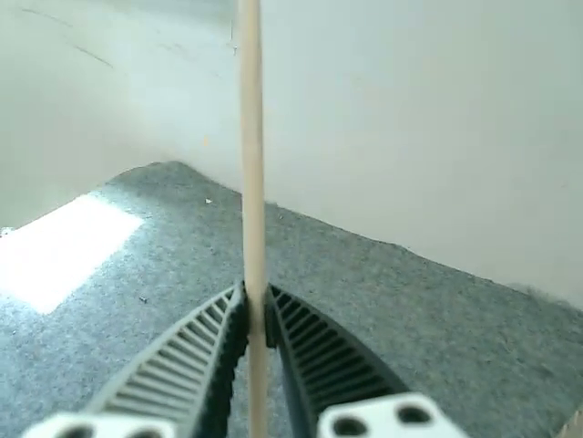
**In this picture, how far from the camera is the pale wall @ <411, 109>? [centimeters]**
It's about 40 centimeters away.

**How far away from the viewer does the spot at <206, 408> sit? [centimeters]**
Approximately 8 centimeters.

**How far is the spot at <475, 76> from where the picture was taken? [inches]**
Roughly 14 inches.

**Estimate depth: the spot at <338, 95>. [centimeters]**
Estimated at 43 centimeters.

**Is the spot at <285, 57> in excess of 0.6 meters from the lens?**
No

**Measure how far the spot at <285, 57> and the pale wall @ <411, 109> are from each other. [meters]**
Straight line: 0.14 meters.

